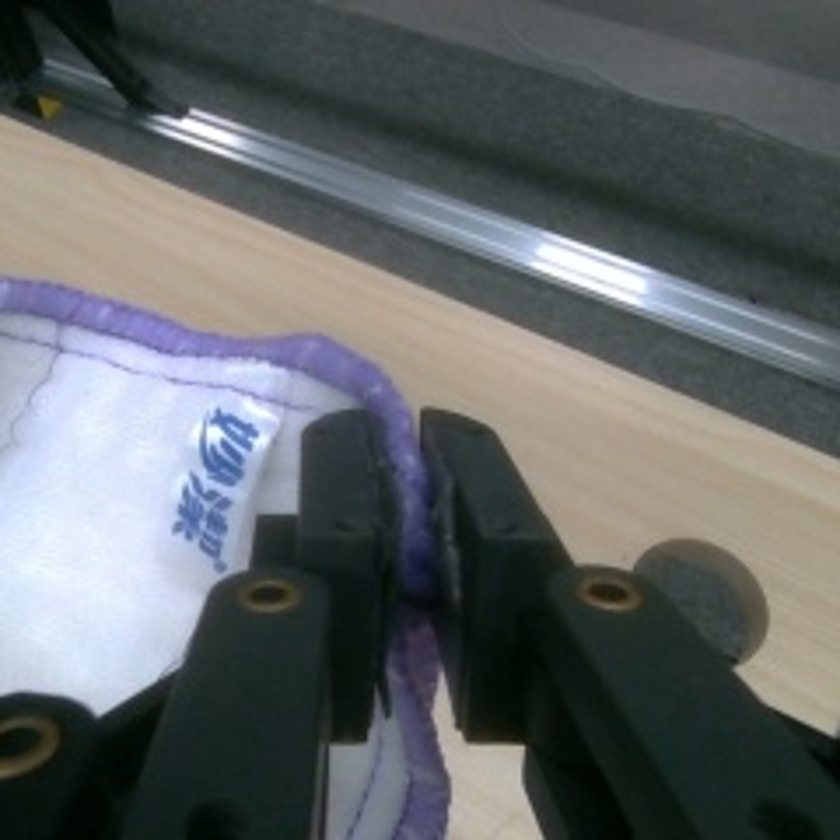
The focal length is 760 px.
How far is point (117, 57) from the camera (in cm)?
127.4
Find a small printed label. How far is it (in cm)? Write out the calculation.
Position in the image: (236, 428)
Edge pixels: (198, 547), (245, 400)
Apparent size = sqrt((245 - 198)**2 + (547 - 400)**2) = 154 px
Real size ~ 2.0 cm
Distance = focal length * real size / apparent size = 760 * 2.0 / 154 = 9.9 cm
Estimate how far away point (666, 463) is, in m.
0.310
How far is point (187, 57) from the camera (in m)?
1.433
